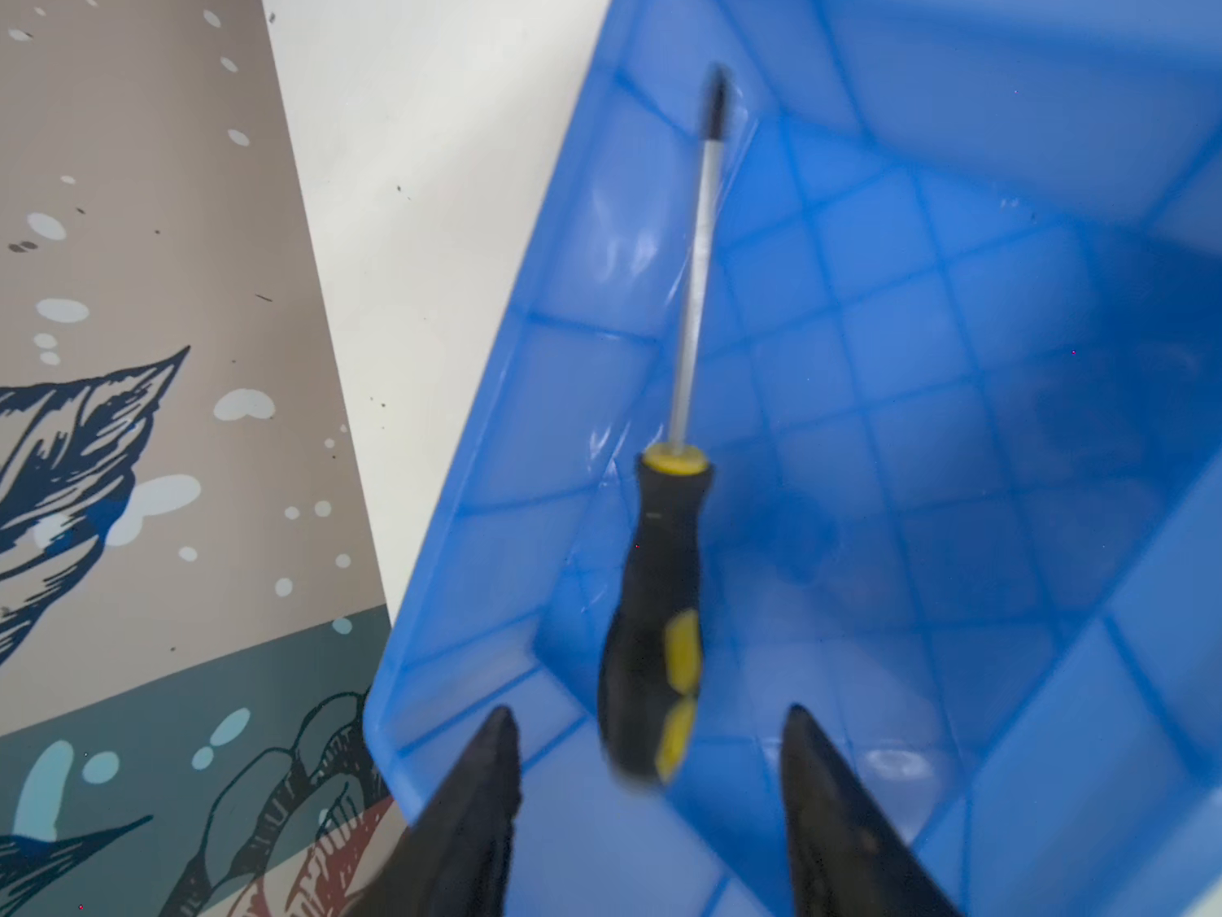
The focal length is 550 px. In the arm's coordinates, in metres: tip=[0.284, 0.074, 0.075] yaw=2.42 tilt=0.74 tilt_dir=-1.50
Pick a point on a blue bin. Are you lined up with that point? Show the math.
Blue bin: at (1061, 423)
Going straight down, the gripper lands at: (768, 621)
Offset right in the picture ≈ 0.065 m
Offset up in the picture ≈ 0.049 m
Picture right, in the arm's axes = (cos(yaw), sin(yaw)) = (cos(2.42), sin(2.42)) = (-0.751, 0.661)
Picture up, in the arm's axes = (-sin(yaw), cos(yaw)) = (-0.661, -0.751)
Move = offset right × picture right + offset up × picture up = 0.065 × (-0.751, 0.661) + 0.049 × (-0.661, -0.751) = (-0.081, 0.006) m
Goal = tip + move = (0.284, 0.074) + (-0.081, 0.006) = (0.203, 0.080) m
Distance to move = √((-0.081)² + 0.006²) = 0.081 m
Lined up (within 0.02 m)? 0.081 ≥ 0.02, so no
